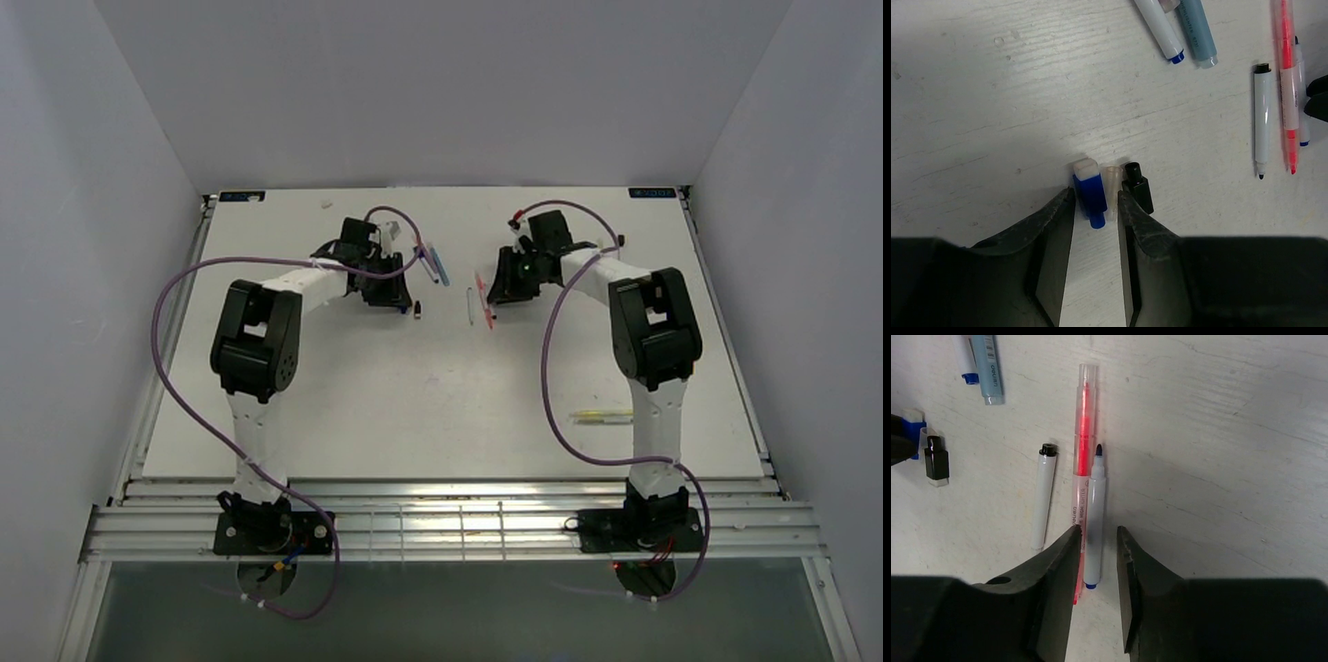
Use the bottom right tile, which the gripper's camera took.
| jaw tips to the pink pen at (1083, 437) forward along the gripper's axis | 3.0 cm. |
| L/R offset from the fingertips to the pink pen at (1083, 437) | 0.7 cm to the left. |
